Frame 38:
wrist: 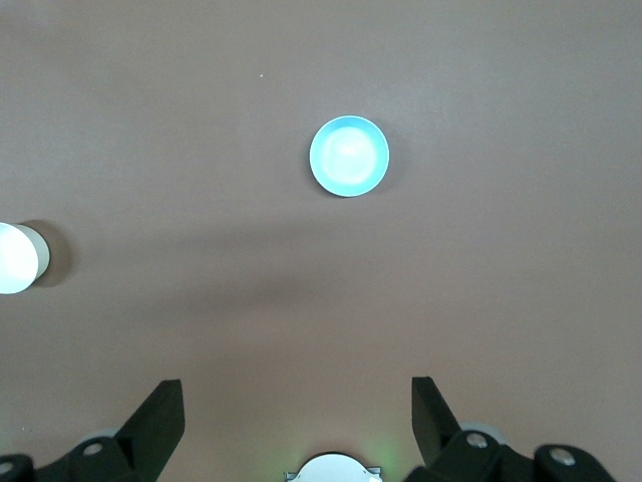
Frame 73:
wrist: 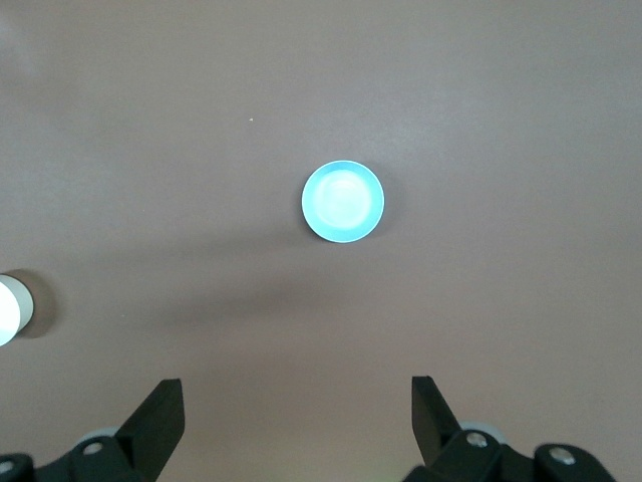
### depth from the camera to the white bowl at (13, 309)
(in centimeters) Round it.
59

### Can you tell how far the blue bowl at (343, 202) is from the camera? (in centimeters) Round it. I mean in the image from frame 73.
60

